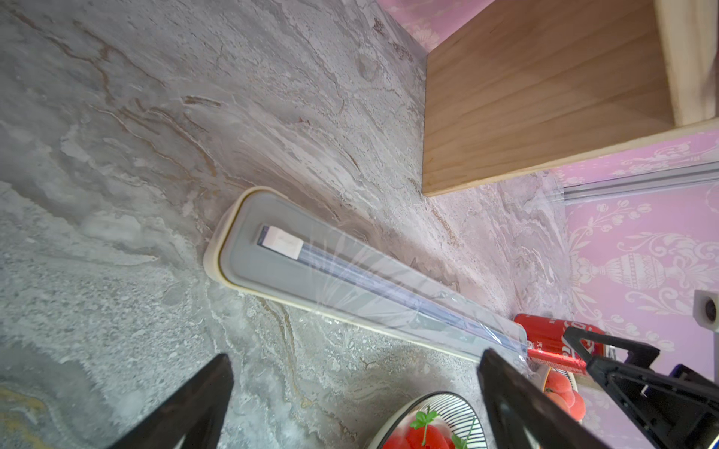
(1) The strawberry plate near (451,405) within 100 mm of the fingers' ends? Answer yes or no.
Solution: No.
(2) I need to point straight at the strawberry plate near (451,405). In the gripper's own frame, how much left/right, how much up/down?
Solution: Right 96 mm and down 184 mm.
